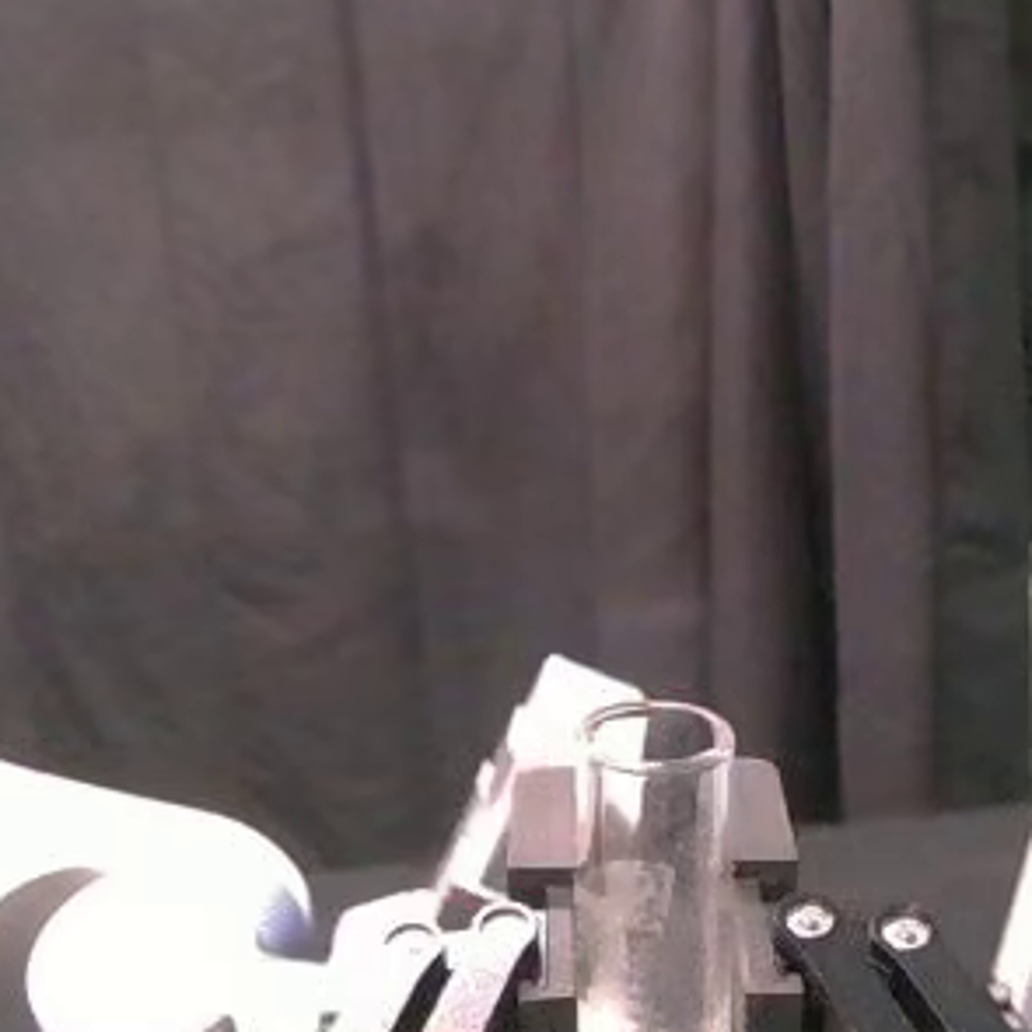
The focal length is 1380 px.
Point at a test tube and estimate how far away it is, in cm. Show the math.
Pixel: (655, 967)
Endpoints: (575, 893), (725, 893)
Apparent span = 725 - 575 = 150 px
Real span ≈ 1.6 cm
Distance = focal length * real span / apparent span = 1380 * 1.6 / 150 = 14.7 cm
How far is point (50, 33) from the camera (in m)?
1.18
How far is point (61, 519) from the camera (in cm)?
121.6
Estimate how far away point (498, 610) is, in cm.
121.1
